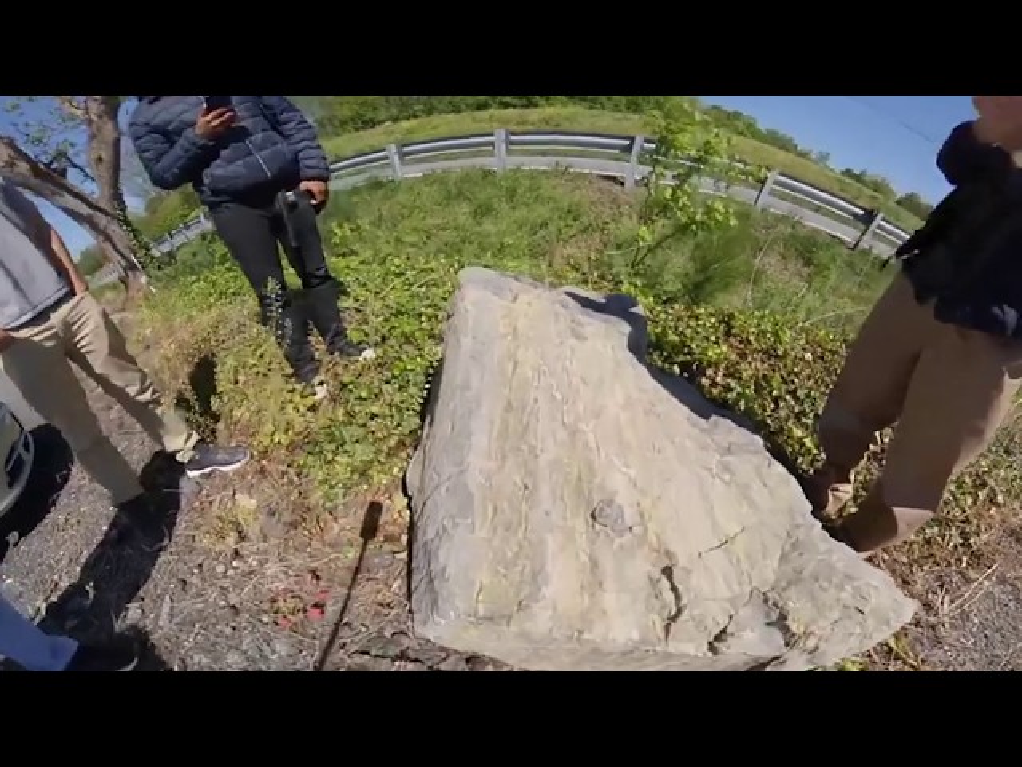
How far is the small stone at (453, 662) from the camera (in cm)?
229.5
